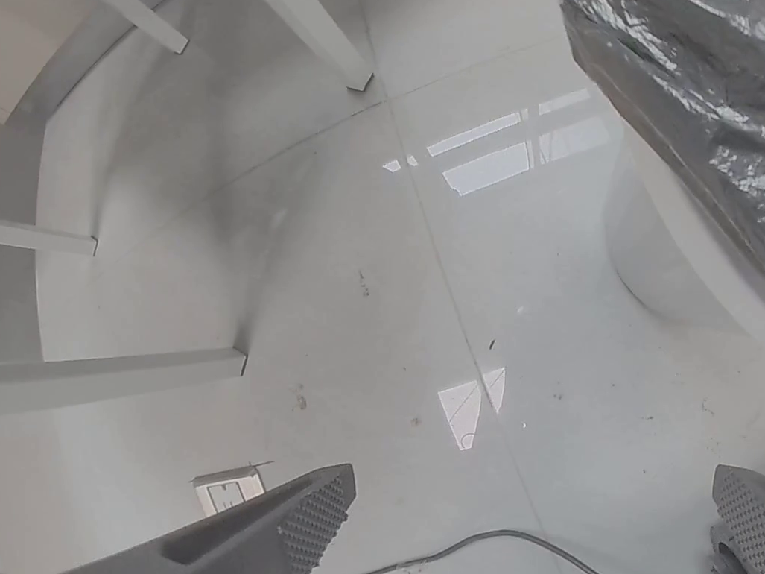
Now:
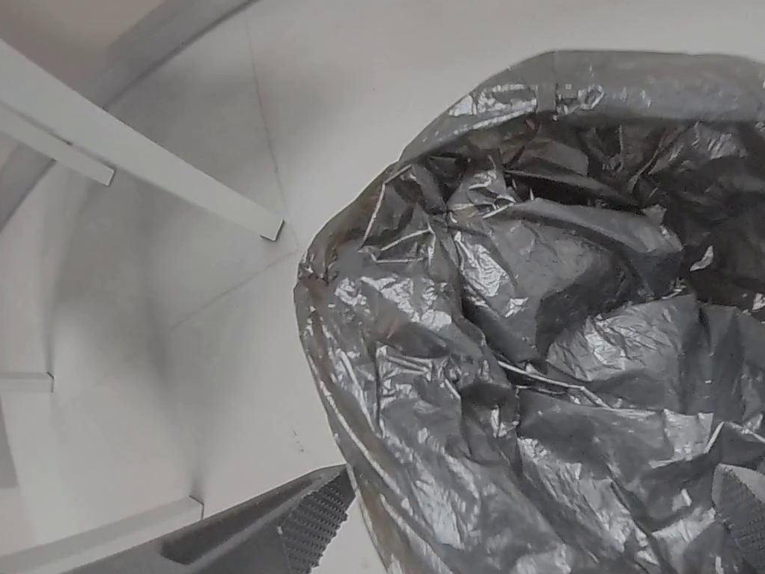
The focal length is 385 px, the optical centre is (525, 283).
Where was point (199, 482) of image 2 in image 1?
[245, 330]
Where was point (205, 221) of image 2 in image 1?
[286, 77]
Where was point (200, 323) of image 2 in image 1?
[271, 170]
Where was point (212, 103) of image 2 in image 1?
out of view
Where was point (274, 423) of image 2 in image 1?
[339, 266]
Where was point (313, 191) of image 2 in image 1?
[405, 50]
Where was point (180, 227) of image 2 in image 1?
[258, 84]
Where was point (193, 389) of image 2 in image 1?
[253, 235]
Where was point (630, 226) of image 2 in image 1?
out of view
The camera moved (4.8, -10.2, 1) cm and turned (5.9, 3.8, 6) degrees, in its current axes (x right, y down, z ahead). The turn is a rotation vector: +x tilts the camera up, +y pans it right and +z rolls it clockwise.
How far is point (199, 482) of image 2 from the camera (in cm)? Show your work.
In image 1: (245, 330)
Lens distortion: too large to triangulate
Depth by eye ≈ 31.9 cm
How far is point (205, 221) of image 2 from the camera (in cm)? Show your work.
In image 1: (286, 77)
Lens distortion: too large to triangulate
Depth by eye ≈ 38.0 cm
